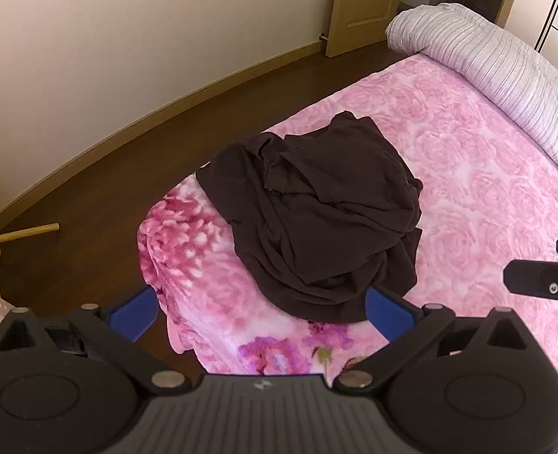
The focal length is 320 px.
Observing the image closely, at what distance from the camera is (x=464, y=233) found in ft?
1.680

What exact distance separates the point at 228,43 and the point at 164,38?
33.7cm

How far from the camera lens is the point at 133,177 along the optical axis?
3.966 ft

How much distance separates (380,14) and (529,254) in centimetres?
184.9

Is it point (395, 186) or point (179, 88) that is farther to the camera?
point (179, 88)

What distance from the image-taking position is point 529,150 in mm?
669

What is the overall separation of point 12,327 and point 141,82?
1.308 metres

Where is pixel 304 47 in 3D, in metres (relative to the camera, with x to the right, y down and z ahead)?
(0.155, -1.019, 1.622)

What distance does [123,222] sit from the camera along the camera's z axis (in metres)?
1.105

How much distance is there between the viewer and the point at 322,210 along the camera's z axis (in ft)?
1.401

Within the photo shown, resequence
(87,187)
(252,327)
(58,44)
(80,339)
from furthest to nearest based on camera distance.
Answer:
(87,187) → (58,44) → (252,327) → (80,339)

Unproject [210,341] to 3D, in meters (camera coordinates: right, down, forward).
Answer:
(-0.095, 0.162, 0.427)

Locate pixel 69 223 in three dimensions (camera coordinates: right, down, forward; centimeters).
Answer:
(-82.5, -0.6, 106.9)

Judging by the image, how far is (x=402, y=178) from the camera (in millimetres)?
470

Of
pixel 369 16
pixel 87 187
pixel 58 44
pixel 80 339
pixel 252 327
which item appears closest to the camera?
pixel 80 339

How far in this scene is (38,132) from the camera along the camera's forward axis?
2.970 feet

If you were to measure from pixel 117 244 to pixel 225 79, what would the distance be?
0.929 metres

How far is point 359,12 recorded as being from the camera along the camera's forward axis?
1.541 meters

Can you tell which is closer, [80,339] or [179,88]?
[80,339]

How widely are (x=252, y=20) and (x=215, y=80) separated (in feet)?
1.132

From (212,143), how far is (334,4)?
102.0 centimetres

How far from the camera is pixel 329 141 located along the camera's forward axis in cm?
49.8

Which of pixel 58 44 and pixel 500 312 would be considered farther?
pixel 58 44
